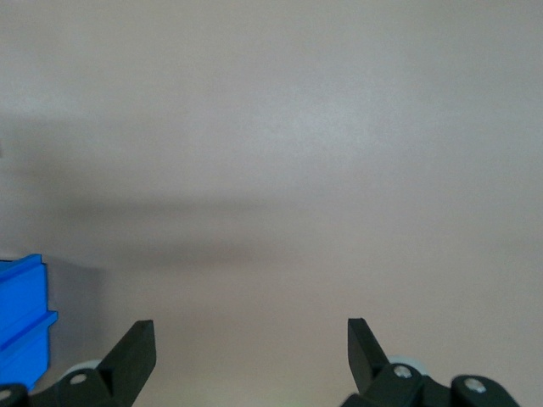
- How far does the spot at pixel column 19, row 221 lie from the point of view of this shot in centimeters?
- 62.7 centimetres
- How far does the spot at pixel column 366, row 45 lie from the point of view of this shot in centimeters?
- 58.1 centimetres
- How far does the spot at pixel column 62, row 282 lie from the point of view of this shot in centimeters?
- 64.4 centimetres
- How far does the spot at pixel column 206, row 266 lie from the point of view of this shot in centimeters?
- 64.0 centimetres
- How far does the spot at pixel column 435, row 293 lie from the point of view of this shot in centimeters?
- 64.9 centimetres
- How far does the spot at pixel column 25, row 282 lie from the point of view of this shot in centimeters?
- 57.8 centimetres
